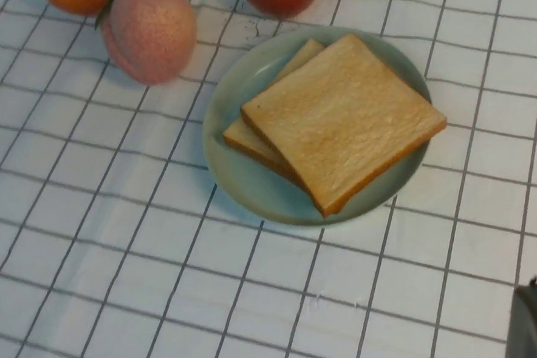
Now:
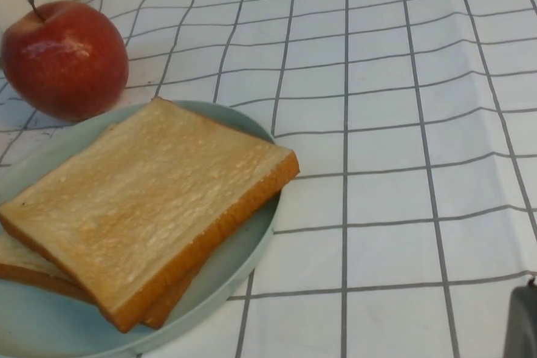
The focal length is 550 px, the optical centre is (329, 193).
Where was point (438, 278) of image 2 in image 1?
[518, 228]
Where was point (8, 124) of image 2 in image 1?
[221, 2]
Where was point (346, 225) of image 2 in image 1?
[466, 171]
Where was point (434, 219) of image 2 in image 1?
[527, 183]
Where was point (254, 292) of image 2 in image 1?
[397, 204]
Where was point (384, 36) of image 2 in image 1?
out of view
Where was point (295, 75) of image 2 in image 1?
[452, 17]
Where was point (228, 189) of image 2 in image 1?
[397, 136]
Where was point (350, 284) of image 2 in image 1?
[460, 216]
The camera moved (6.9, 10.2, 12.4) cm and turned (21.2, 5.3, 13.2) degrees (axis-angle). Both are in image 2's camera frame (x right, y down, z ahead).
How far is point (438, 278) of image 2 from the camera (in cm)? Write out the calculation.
In image 1: (518, 228)
Lens distortion: small
Without the rotation = (518, 228) rotated by (-21.2, -5.3, -13.2) degrees = (503, 398)
Parallax in y = 398 - 278 = 120 px
Pixels from centre = 398 - 193 = 205 px
Depth = (focal length · move down - pixels from centre · move ahead) / parallax = (550 · 10.2 - 205 · 12.4) / 120 = (5610 - 2542) / 120 = 3068 / 120 = 25.6 cm
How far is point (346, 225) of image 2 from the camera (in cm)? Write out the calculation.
In image 1: (466, 171)
Lens distortion: small
Without the rotation = (466, 171) rotated by (-21.2, -5.3, -13.2) degrees = (433, 351)
Parallax in y = 351 - 225 = 126 px
Pixels from centre = 351 - 193 = 158 px
Depth = (focal length · move down - pixels from centre · move ahead) / parallax = (550 · 10.2 - 158 · 12.4) / 126 = (5610 - 1959.2) / 126 = 3650.8 / 126 = 29.0 cm
